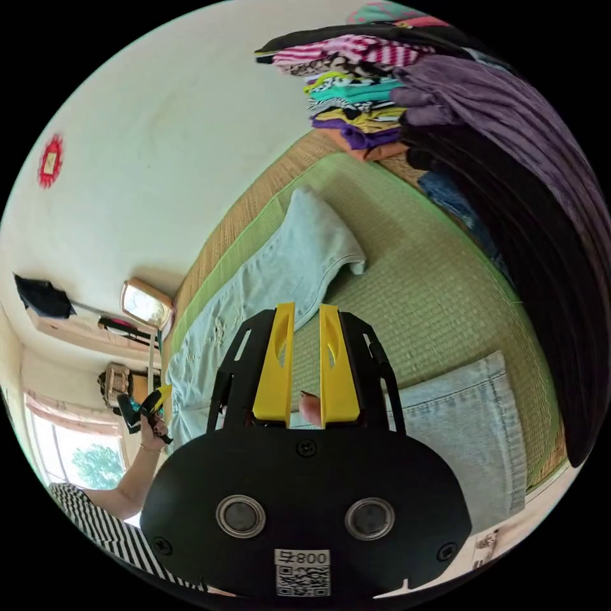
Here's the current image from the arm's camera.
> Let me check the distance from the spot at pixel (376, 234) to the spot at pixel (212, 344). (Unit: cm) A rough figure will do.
~42 centimetres
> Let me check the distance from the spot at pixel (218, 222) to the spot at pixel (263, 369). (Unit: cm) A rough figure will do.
~74 centimetres
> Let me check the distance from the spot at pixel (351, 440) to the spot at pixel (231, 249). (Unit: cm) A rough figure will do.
~51 centimetres
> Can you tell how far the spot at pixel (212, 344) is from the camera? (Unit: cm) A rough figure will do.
Depth: 41 centimetres.
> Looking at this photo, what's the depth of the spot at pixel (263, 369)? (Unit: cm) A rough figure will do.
Depth: 7 centimetres.
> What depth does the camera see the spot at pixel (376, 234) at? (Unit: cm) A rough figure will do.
The depth is 20 centimetres.
